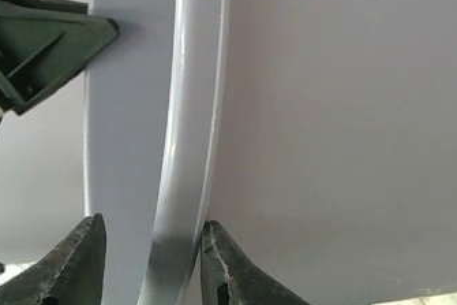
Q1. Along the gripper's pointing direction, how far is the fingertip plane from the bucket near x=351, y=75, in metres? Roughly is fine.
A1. Ignoring sideways offset, the bucket near x=351, y=75 is ahead of the fingertips along the approach axis by 0.03 metres.

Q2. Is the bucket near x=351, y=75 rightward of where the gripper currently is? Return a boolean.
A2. true

